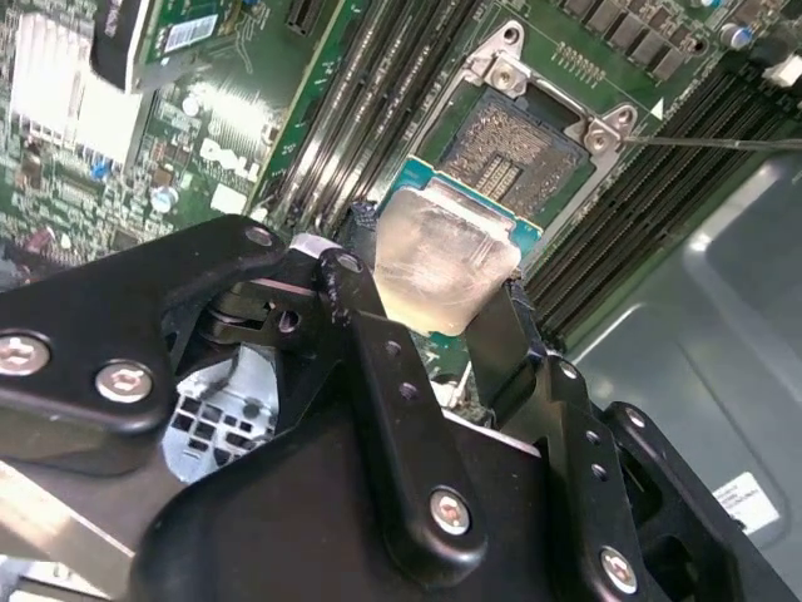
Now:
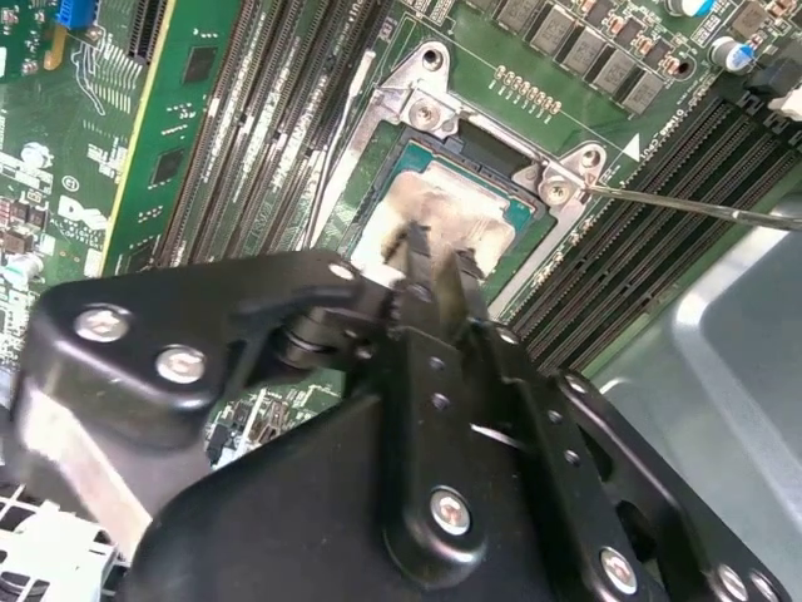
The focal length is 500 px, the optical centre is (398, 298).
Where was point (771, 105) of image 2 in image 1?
[764, 74]
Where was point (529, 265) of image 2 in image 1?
[571, 205]
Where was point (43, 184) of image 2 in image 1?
[192, 129]
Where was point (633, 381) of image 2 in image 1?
[653, 305]
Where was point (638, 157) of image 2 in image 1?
[661, 117]
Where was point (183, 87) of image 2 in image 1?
[334, 50]
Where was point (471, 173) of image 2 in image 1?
[533, 127]
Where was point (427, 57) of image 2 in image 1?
[507, 33]
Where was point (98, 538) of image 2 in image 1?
[190, 445]
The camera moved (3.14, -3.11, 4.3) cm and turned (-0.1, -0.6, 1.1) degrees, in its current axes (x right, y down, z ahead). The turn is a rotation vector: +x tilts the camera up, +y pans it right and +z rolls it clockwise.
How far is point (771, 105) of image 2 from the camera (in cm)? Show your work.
Same point in image 1: (764, 74)
Lens distortion: small
Corrected for the turn = (764, 74) rotated by (0.1, 0.6, -1.1) degrees = (768, 64)
Shift in y = 64 - 105 = -41 px
Pixels from centre = 64 - 298 = -234 px
Depth = (focal length · move down - pixels from centre · move ahead) / shift = (500 · (-3.11) - (-234) · 4.3) / (-41) = (-1555 - (-1006.2)) / (-41) = -548.8 / (-41) = 13.4 cm
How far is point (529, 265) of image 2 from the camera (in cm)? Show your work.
Same point in image 1: (571, 205)
Lens distortion: small
Corrected for the turn = (571, 205) rotated by (0.1, 0.6, -1.1) degrees = (575, 200)
Shift in y = 200 - 265 = -65 px
Pixels from centre = 200 - 298 = -98 px
Depth = (focal length · move down - pixels from centre · move ahead) / shift = (500 · (-3.11) - (-98) · 4.3) / (-65) = (-1555 - (-421.4)) / (-65) = -1133.6 / (-65) = 17.4 cm
